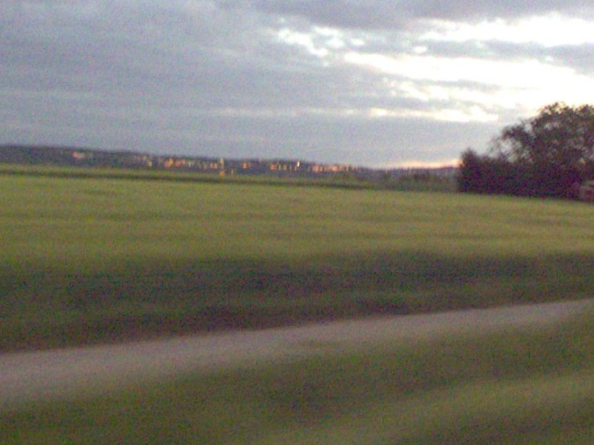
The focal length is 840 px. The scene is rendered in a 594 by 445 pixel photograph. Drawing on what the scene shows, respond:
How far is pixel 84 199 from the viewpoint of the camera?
3048 cm

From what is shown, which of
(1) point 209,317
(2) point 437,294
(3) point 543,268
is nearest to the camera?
(1) point 209,317

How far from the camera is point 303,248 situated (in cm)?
1721

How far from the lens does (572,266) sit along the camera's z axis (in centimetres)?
1877

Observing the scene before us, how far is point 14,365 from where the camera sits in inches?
407

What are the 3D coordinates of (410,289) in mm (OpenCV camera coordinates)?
(2227, 1239, 16110)

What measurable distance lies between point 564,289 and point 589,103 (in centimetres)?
6158

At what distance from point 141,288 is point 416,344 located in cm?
536

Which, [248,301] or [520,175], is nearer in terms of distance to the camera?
[248,301]

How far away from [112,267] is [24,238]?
3981 millimetres

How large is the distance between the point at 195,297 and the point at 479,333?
4.86 meters

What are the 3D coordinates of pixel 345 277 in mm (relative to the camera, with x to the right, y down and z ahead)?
(909, 964, 15285)

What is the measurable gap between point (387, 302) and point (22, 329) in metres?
5.99

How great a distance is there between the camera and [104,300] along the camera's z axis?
42.7 feet

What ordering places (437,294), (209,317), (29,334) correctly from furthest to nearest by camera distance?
(437,294)
(209,317)
(29,334)

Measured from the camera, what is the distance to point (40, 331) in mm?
11423

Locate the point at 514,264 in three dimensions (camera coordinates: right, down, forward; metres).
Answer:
(4.76, 0.88, 17.93)

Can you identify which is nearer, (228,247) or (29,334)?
(29,334)

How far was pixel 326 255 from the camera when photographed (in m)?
16.5

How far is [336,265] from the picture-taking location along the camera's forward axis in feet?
53.2

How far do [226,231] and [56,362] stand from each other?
29.9ft

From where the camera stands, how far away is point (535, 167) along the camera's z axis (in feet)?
250

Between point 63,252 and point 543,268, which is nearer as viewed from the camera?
point 63,252
